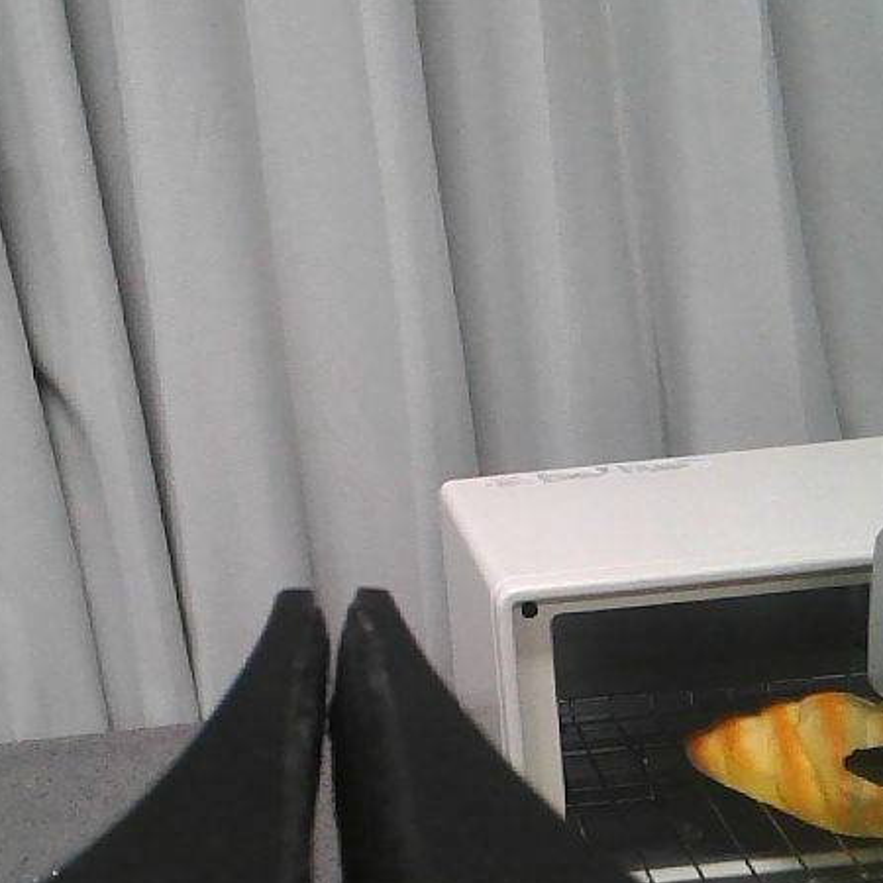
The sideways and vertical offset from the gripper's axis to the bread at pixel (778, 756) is 21.3 centimetres to the right and 25.2 centimetres down.
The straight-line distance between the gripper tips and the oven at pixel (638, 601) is 37.2 centimetres.
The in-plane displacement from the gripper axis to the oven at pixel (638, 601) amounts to 14.7 centimetres to the right and 18.1 centimetres down.
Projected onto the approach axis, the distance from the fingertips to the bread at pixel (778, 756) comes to 26.8 centimetres.
